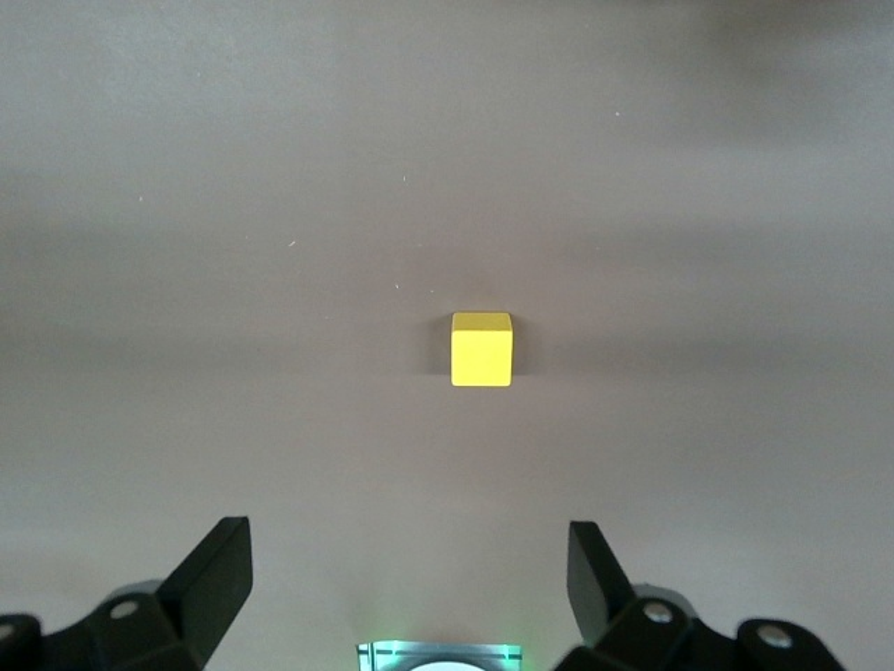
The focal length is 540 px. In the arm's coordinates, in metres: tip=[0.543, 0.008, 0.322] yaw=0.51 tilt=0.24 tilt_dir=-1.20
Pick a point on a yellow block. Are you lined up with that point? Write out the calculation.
Yellow block: pixel (482, 334)
Spot straight below the gripper: (446, 277)
Offset right in the image ~ 0.031 m
Offset up in the image ~ -0.035 m
Image right, in the arm's axes = (cos(yaw), sin(yaw)) = (cos(0.51), sin(0.51)) = (0.873, 0.488)
Image up, in the arm's axes = (-sin(yaw), cos(yaw)) = (-0.488, 0.873)
Move = offset right * image right + offset up * image up = 0.031 * (0.873, 0.488) + (-0.035) * (-0.488, 0.873) = (0.044, -0.015) m
Goal = tip + move = (0.543, 0.008) + (0.044, -0.015) = (0.587, -0.007) m
Length of the move = sqrt(0.044**2 + (-0.015)**2) = 0.046 m
Lined up (within 0.02 m)? 0.046 >= 0.02, so no
